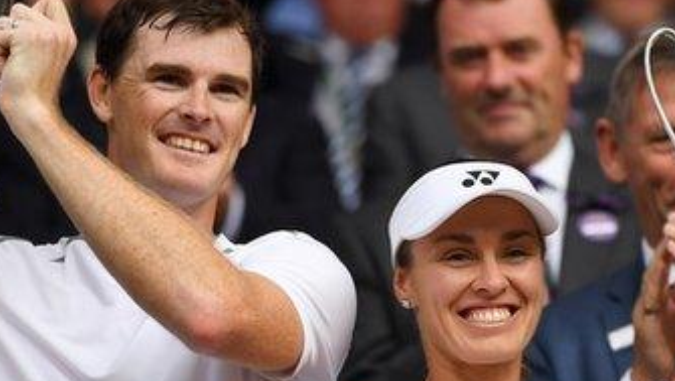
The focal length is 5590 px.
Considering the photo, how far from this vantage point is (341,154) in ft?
60.8

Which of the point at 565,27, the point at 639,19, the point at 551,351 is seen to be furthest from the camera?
the point at 639,19

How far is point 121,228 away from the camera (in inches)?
401

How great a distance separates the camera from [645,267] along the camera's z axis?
42.5 feet

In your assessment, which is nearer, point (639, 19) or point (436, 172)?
point (436, 172)

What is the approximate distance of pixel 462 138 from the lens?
15127 mm

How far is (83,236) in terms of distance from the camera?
34.3 ft

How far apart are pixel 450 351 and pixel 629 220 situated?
3.74 metres

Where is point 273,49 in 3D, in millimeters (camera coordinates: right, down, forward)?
(-220, -481, 19080)

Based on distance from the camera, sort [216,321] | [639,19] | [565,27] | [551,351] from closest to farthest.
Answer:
[216,321] < [551,351] < [565,27] < [639,19]

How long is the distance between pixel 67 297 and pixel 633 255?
11.6ft

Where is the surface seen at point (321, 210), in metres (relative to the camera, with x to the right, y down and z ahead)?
(-0.04, 0.05, 14.95)

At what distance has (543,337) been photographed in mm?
12914

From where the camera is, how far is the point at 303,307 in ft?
35.4

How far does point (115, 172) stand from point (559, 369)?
261 centimetres

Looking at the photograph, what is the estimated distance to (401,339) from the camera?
13577 millimetres

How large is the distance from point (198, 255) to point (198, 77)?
89cm

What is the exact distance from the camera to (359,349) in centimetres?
1355

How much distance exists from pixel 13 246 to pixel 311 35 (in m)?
9.73

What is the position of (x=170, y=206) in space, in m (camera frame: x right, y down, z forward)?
(-0.31, 0.03, 10.46)

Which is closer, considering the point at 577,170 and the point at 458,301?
the point at 458,301

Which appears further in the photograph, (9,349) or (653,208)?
(653,208)

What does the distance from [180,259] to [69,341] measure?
636 mm
